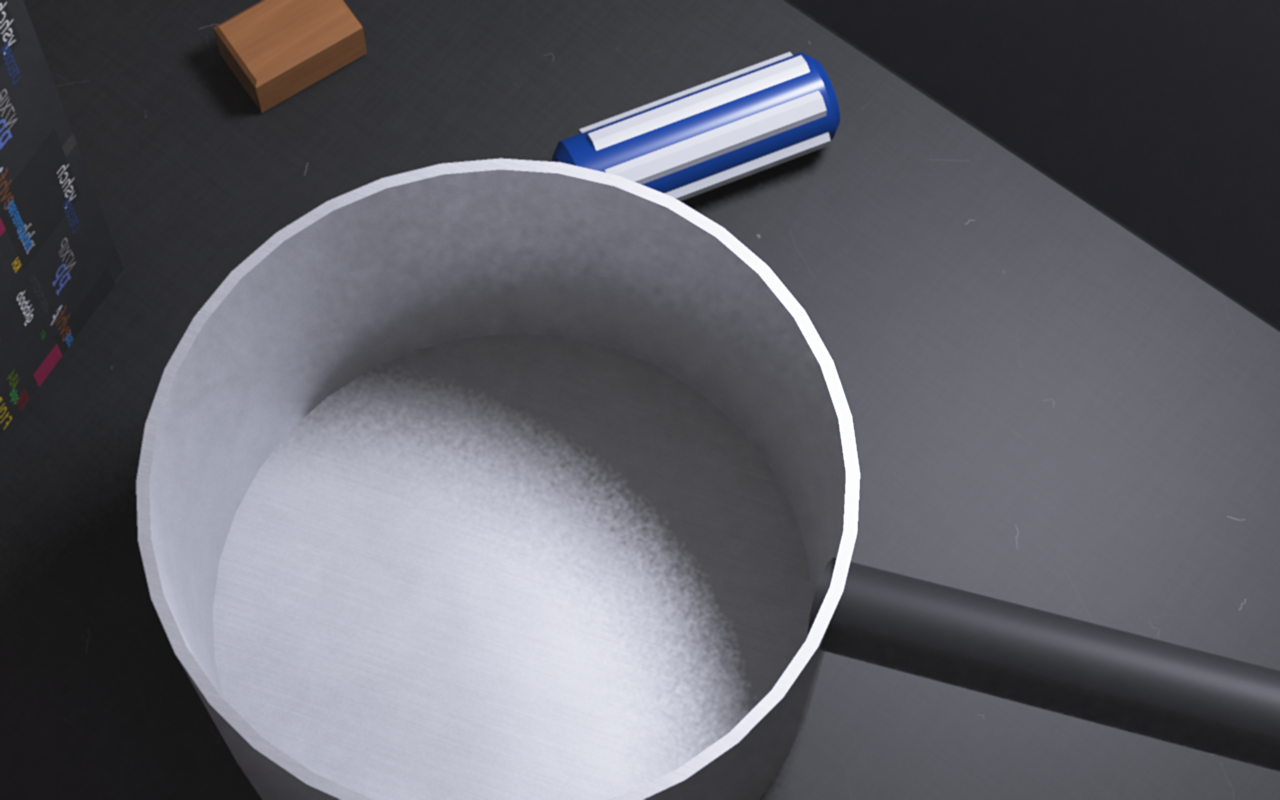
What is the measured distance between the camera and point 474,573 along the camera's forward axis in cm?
75.3

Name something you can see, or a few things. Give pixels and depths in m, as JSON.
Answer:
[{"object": "block", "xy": [288, 46], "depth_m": 0.802}, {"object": "pot", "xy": [558, 514], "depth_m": 0.760}]

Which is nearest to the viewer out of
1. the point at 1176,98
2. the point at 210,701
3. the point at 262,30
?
the point at 210,701

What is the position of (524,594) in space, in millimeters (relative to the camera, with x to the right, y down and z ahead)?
(-31, 52, 751)

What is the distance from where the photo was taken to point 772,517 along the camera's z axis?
0.760 m

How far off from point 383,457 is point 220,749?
0.090 meters

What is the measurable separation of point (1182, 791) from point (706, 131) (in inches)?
8.62

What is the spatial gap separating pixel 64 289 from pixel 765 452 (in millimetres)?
193

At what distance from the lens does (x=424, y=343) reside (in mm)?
777

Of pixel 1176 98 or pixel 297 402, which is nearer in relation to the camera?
pixel 297 402

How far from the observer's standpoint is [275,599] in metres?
0.750

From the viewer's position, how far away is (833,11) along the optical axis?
123.4 cm

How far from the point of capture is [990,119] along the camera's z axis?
3.990ft

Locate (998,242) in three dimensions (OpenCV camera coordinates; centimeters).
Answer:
(10.1, -4.4, 79.7)

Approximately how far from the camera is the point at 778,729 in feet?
2.219

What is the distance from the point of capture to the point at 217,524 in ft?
2.441

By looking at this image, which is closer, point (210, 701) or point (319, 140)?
point (210, 701)

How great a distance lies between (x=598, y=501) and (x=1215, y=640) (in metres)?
0.168
